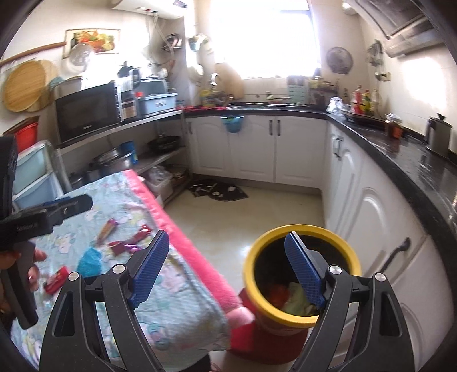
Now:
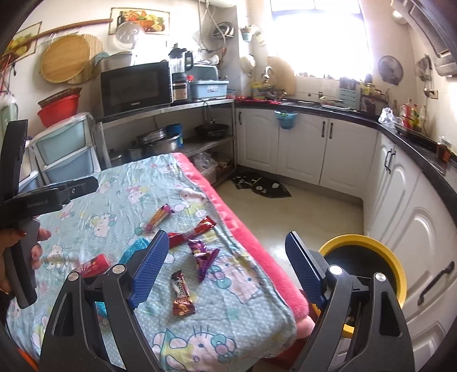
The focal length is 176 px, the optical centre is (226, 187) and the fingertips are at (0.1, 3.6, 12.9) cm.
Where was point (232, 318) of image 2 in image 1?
[163, 309]
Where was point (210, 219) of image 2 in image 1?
[147, 227]
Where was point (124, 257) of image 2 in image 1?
[80, 267]
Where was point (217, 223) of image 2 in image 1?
[153, 229]
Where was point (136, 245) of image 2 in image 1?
[89, 256]
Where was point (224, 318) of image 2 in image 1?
[157, 309]
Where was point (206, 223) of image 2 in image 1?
[143, 230]
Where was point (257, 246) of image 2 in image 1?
[186, 246]
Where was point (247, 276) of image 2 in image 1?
[175, 272]
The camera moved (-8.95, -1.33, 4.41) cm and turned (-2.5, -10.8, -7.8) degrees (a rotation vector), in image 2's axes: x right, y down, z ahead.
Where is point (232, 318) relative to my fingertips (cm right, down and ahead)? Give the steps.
Match in image 1: (163, 309)
Lens distortion: too large to triangulate
Estimated depth ≈ 19.7 cm
Right of the camera ≈ 0.7 cm
Down from the camera ≈ 18.3 cm
From the fingertips = (right, down, depth) - fingertips = (0.7, 18.3, 19.7) - (0.1, 3.6, 12.9) = (0.6, 14.7, 6.8) cm
Between the fingers? no
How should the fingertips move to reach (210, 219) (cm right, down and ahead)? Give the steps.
Match in image 1: (147, 227)
Lens distortion: too large to triangulate
Estimated depth ≈ 37.2 cm
Right of the camera ≈ -3.6 cm
Down from the camera ≈ 6.8 cm
From the fingertips = (right, down, depth) - fingertips = (-3.6, 6.8, 37.2) - (0.1, 3.6, 12.9) = (-3.7, 3.2, 24.3) cm
Between the fingers? no
